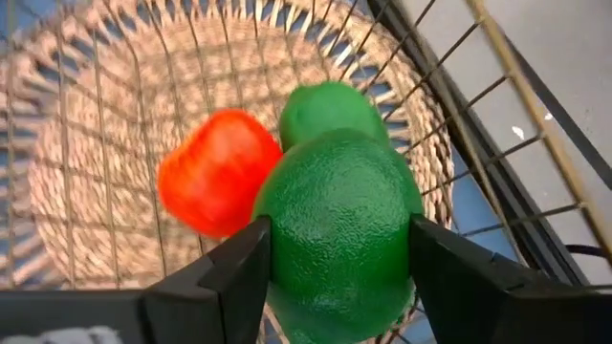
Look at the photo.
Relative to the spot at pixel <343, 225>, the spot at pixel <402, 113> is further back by 6.4 in.
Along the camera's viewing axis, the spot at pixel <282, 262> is 3.7 in out.
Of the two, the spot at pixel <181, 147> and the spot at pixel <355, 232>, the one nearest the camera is the spot at pixel <355, 232>.
